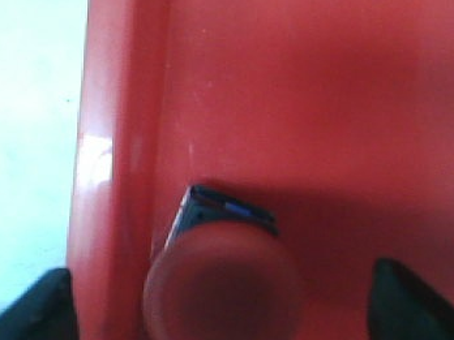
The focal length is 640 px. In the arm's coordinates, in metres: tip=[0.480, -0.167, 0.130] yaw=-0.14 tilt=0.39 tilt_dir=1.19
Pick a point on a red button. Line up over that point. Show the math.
Red button: at (223, 308)
Spot straight below the gripper: (225, 284)
Offset right in the picture: about 0.000 m
Offset up in the picture: about -0.005 m
Picture right, in the arm's axes = (cos(yaw), sin(yaw)) = (cos(-0.14), sin(-0.14)) = (0.990, -0.140)
Picture up, in the arm's axes = (-sin(yaw), cos(yaw)) = (0.140, 0.990)
Move = offset right * picture right + offset up * picture up = 0.000 * (0.990, -0.140) + (-0.005) * (0.140, 0.990) = (-0.001, -0.005) m
Target = tip + move = (0.480, -0.167) + (-0.001, -0.005) = (0.479, -0.172) m
Length of the move = sqrt((-0.001)^2 + (-0.005)^2) = 0.005 m
Lined up before moving (within 0.02 m)? 0.005 < 0.02, so yes
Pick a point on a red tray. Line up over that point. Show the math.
Red tray: at (435, 76)
Spot straight below the gripper: (225, 284)
Offset right in the picture: about 0.080 m
Offset up in the picture: about 0.054 m
Picture right, in the arm's axes = (cos(yaw), sin(yaw)) = (cos(-0.14), sin(-0.14)) = (0.990, -0.140)
Picture up, in the arm's axes = (-sin(yaw), cos(yaw)) = (0.140, 0.990)
Move = offset right * picture right + offset up * picture up = 0.080 * (0.990, -0.140) + 0.054 * (0.140, 0.990) = (0.087, 0.042) m
Target = tip + move = (0.480, -0.167) + (0.087, 0.042) = (0.567, -0.125) m
Length of the move = sqrt(0.087^2 + 0.042^2) = 0.097 m
Lined up before moving (within 0.02 m)? 0.097 >= 0.02, so no
